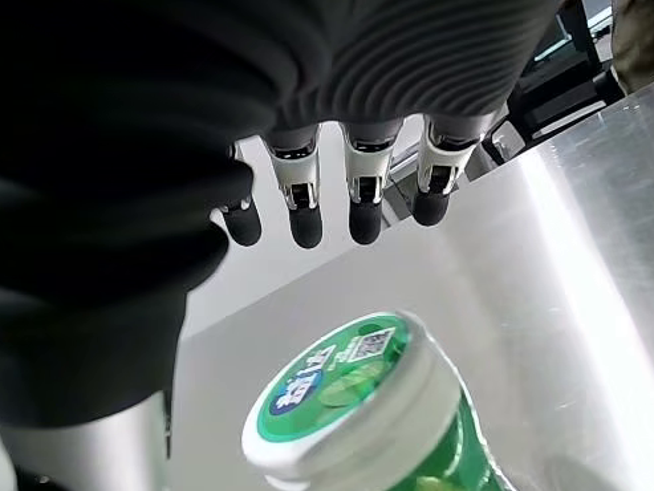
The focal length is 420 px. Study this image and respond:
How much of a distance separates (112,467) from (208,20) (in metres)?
0.062

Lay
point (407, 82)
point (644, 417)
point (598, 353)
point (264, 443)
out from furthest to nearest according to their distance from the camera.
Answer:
point (598, 353) > point (644, 417) > point (264, 443) > point (407, 82)

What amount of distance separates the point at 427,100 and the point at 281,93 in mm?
37

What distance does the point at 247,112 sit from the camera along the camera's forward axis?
2.42 inches

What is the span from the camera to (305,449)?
0.326ft

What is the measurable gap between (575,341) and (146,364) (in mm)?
182

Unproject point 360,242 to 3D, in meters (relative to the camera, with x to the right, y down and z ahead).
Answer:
(0.014, -0.001, 0.178)

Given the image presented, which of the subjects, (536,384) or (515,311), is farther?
(515,311)

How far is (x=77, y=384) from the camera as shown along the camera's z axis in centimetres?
5.4

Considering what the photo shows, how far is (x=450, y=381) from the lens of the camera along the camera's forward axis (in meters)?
0.115

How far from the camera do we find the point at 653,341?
15.6 centimetres

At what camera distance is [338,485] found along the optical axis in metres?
0.098

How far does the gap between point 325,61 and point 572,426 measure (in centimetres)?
14.9

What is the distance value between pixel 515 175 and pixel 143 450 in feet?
1.387

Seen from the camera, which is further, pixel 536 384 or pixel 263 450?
pixel 536 384

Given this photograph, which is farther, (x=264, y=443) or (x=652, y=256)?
(x=652, y=256)

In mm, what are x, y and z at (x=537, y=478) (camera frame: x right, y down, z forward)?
(72, 79, 133)

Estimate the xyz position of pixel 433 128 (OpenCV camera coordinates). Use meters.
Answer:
(0.032, -0.035, 0.131)

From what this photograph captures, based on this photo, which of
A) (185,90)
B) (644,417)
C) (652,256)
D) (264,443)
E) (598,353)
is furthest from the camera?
(652,256)

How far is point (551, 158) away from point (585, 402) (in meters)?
0.309

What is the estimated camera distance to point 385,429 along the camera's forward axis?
0.105m

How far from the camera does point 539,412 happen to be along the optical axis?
156 mm

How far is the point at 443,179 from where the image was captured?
0.153 metres
